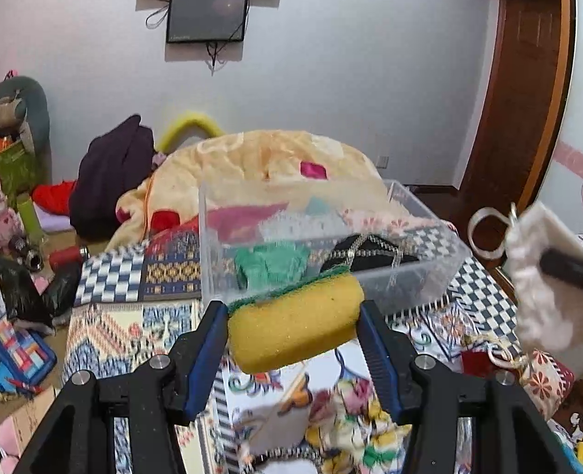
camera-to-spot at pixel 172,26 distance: 101.4 centimeters
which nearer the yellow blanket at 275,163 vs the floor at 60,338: the floor
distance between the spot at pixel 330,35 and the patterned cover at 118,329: 168.5 centimeters
